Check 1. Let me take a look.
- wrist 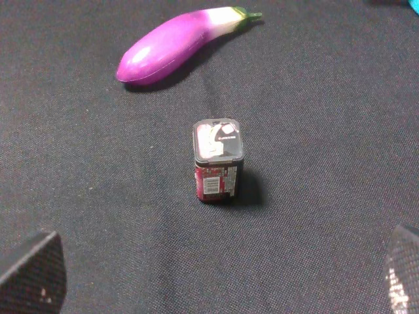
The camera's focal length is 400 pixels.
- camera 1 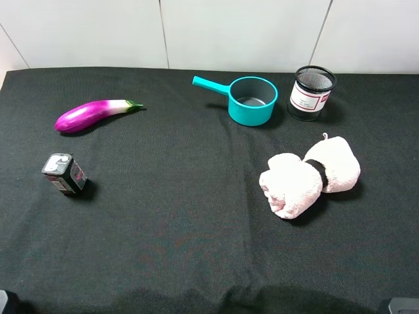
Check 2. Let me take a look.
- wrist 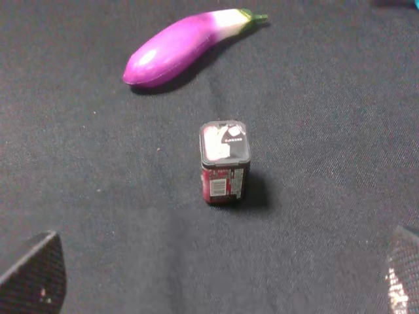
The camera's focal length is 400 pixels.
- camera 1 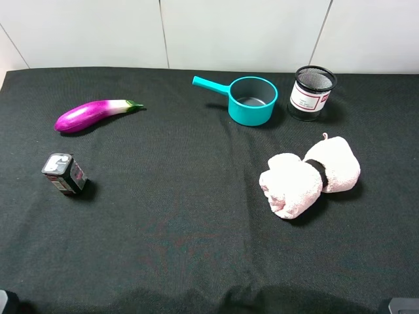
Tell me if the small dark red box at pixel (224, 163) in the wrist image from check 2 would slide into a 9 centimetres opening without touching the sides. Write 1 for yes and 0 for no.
1
